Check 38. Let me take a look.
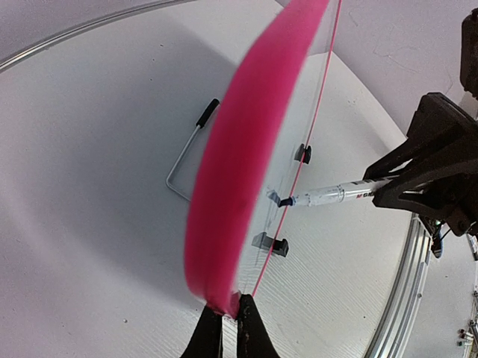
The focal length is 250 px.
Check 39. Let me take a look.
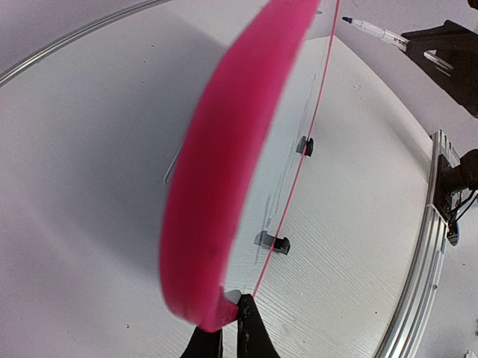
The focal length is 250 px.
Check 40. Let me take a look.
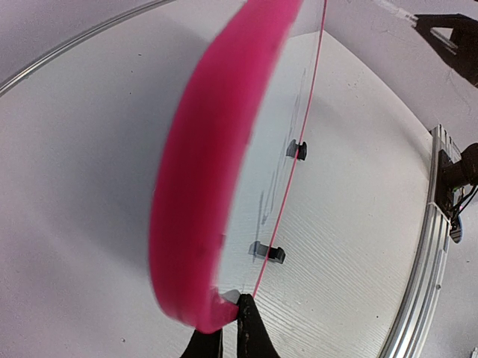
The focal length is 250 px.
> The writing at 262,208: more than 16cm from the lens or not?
yep
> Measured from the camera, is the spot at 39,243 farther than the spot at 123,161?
nope
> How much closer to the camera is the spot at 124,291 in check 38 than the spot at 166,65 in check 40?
14.2cm
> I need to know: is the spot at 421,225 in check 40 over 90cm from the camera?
nope
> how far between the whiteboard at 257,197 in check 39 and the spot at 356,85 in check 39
roughly 39.4cm
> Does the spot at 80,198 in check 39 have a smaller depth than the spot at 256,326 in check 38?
nope
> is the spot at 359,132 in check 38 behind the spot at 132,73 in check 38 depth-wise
yep
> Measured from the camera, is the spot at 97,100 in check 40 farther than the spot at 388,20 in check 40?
nope
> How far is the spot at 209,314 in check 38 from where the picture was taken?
roughly 7.5cm
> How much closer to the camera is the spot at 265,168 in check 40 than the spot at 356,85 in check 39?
16.9cm
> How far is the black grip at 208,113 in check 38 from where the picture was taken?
roughly 34.7cm
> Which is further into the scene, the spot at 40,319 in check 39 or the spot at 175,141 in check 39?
the spot at 175,141 in check 39
